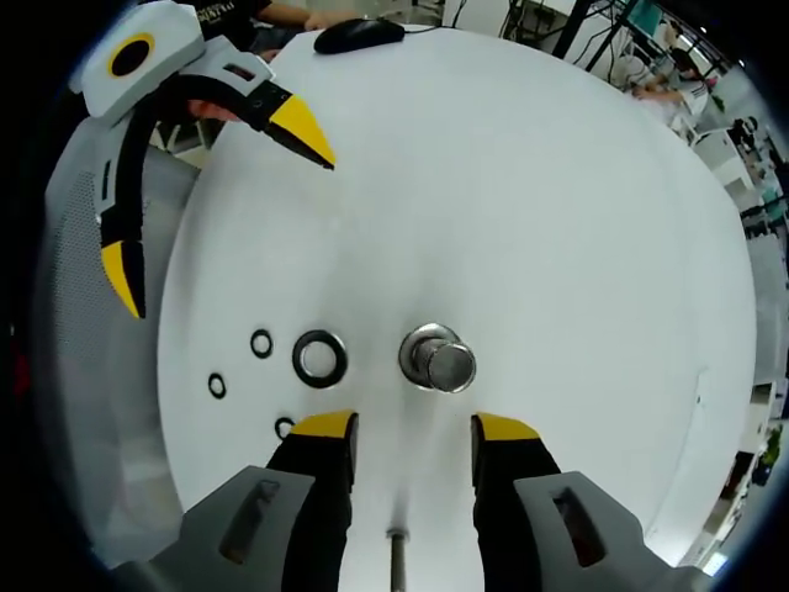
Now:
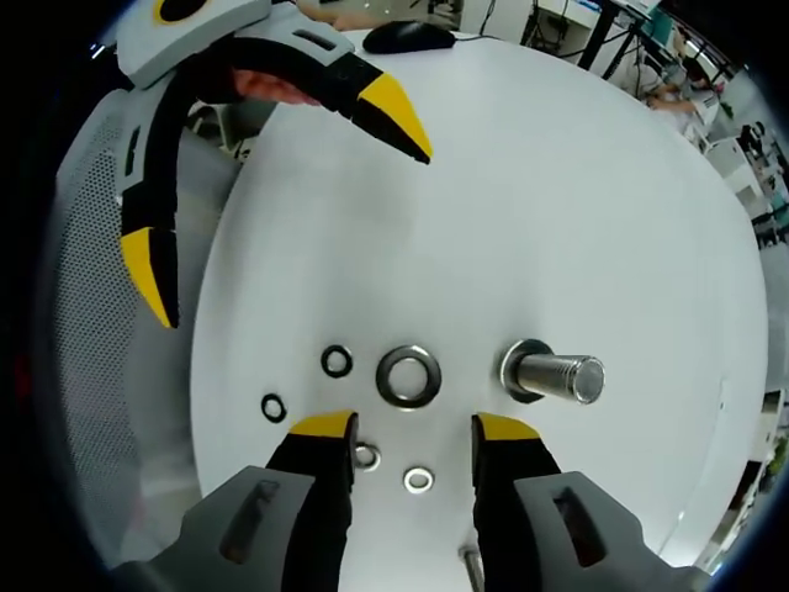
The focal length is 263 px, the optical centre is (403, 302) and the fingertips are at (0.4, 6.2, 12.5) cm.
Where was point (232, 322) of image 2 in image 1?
[191, 313]
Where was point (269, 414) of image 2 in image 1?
[214, 391]
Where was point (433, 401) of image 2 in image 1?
[341, 381]
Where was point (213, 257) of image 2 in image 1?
[176, 253]
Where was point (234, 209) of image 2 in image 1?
[194, 209]
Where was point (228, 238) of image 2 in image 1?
[188, 235]
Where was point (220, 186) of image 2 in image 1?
[181, 190]
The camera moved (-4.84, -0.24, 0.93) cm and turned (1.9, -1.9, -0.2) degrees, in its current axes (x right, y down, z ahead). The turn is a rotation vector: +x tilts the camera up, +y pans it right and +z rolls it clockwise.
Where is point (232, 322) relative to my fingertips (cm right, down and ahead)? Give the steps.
Match in image 1: (191, 313)
Lens distortion: too large to triangulate
Depth by eye ~ 15.2 cm
Right of the camera ~ -11.7 cm
Down from the camera ~ 1.4 cm
From the fingertips = (right, down, depth) - fingertips = (-11.7, 1.4, 15.2) - (0.4, 6.2, 12.5) = (-12.1, -4.8, 2.7) cm
Would closing now pinch that exact spot? no
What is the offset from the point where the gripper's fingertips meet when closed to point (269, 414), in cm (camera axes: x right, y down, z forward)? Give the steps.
Match in image 1: (214, 391)
Lens distortion: too large to triangulate
Depth by eye ~ 14.1 cm
Right of the camera ~ -8.6 cm
Down from the camera ~ 7.2 cm
From the fingertips = (right, down, depth) - fingertips = (-8.6, 7.2, 14.1) - (0.4, 6.2, 12.5) = (-9.0, 1.0, 1.6) cm
Would closing now pinch that exact spot? no
